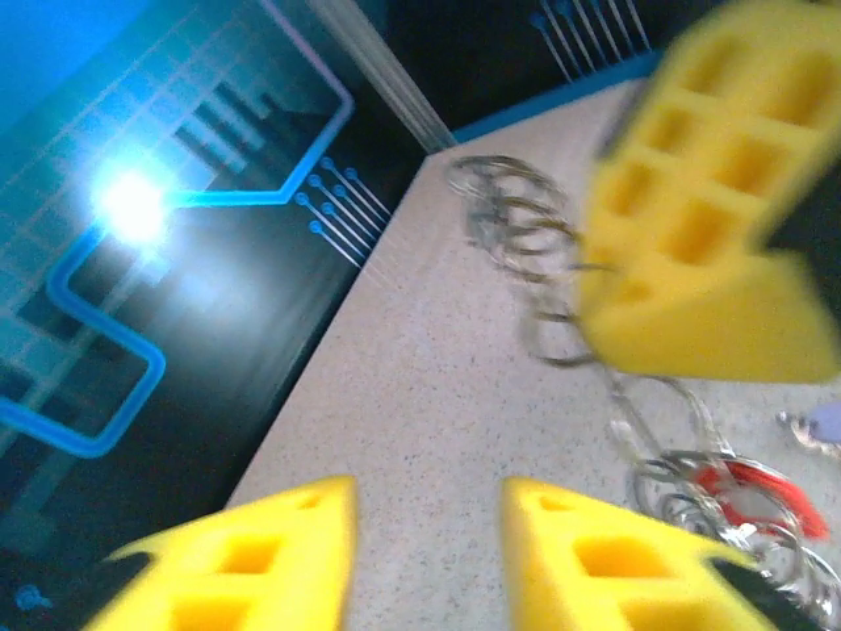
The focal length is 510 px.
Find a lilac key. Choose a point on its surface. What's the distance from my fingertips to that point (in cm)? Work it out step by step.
Where the fingertips would meet: pixel (427, 502), depth ≈ 9.3 cm
Lilac key: pixel (824, 420), depth ≈ 27.3 cm
Ahead = object depth − fingertip depth = 27.3 − 9.3 = 18.0 cm
Right of the fingertips ≈ 21.7 cm
Down from the fingertips ≈ 2.3 cm
Straight-line distance = √(ahead² + right² + down²) = √(18.0² + 21.7² + 2.3²) = 28.3 cm
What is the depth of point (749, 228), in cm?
7.4
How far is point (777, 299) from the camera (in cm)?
7.1
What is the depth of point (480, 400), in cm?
44.6
